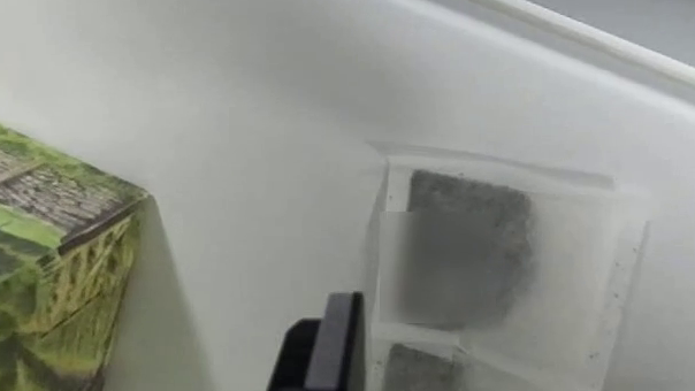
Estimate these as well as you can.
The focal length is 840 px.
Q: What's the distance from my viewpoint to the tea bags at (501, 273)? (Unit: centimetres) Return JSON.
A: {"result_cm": 25.4}
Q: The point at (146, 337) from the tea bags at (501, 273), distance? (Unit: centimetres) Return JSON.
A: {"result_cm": 13.2}
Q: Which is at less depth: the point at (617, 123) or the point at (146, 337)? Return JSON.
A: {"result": "point at (617, 123)"}
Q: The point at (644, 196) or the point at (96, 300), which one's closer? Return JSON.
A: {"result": "point at (644, 196)"}
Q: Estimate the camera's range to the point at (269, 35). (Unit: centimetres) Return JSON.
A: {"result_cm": 25.1}
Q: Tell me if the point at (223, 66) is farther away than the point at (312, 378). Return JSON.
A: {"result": true}
